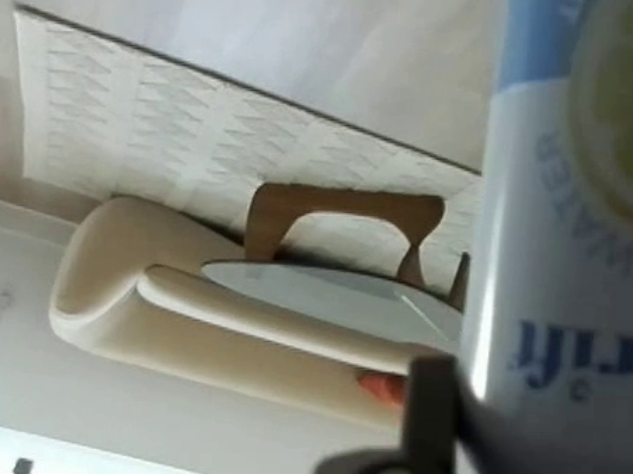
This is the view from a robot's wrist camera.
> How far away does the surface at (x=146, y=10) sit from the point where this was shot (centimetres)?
Around 312.0 cm.
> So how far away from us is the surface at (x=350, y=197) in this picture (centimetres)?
Roughly 425.0 cm from the viewpoint.
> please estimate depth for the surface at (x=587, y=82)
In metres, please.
It's about 0.124 m away.
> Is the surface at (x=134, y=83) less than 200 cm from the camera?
Nope
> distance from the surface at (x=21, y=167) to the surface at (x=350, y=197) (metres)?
It comes to 1.775 m.
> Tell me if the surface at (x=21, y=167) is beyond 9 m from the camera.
Nope
